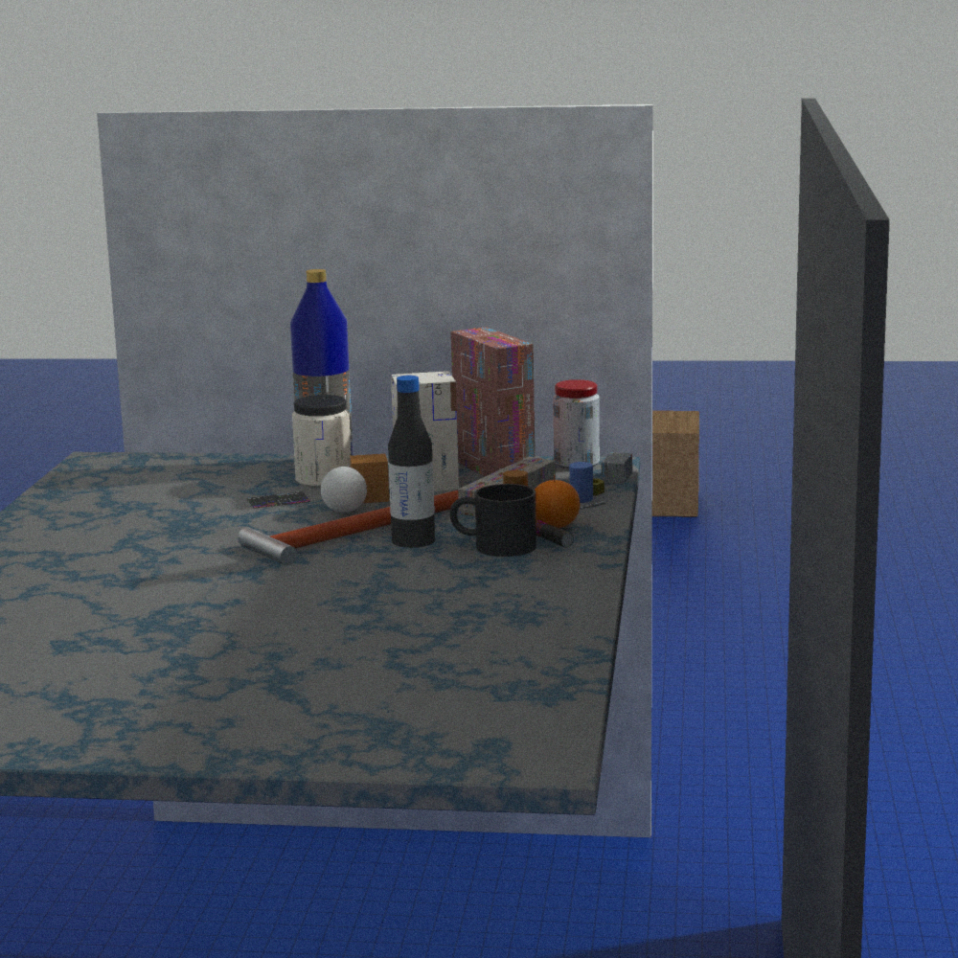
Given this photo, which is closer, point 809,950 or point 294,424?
point 809,950

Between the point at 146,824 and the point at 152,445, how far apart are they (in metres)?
0.752

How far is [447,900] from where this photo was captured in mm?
3234

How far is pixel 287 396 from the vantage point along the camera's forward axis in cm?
327.8

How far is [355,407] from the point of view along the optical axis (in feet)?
10.724

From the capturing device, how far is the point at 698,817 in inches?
138.19

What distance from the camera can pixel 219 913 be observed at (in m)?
3.208

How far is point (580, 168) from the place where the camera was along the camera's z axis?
310.2 cm

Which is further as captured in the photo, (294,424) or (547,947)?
(547,947)

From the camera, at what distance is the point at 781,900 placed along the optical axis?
3202 mm

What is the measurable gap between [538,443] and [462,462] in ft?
1.214

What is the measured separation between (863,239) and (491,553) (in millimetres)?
961

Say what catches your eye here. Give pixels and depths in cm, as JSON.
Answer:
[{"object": "jar", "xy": [576, 422], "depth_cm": 283.9}, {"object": "ball", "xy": [343, 490], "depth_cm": 264.3}]

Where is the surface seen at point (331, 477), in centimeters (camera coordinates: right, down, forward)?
(-21.1, -0.2, 265.2)

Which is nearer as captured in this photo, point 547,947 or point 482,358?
point 482,358

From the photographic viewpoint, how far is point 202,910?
3.219 metres

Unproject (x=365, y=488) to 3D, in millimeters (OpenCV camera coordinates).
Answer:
(-164, 13, 2666)

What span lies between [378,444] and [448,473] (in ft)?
1.758
